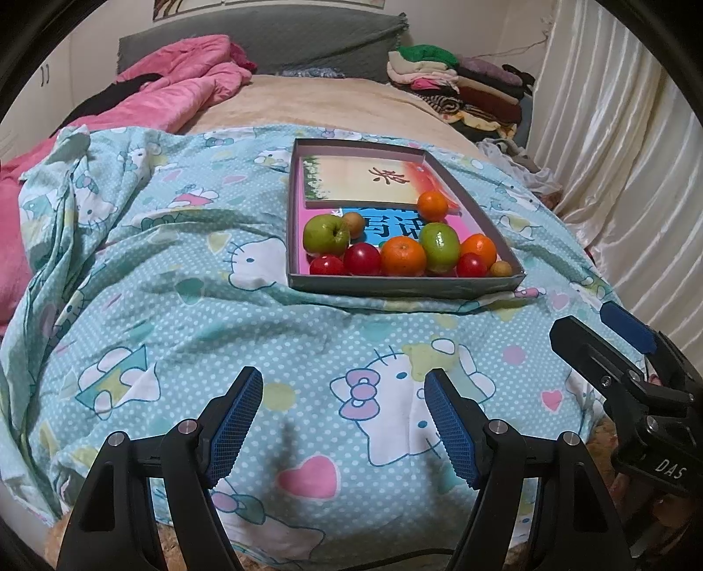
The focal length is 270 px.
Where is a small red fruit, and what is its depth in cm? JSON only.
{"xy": [328, 264], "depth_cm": 20.2}
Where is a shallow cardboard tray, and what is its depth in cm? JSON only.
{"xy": [450, 288], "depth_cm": 21.7}
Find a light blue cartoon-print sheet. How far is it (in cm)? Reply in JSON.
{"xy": [154, 236], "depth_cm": 22.0}
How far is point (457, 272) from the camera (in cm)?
22.9
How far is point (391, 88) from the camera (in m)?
1.175
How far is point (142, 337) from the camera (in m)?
0.163
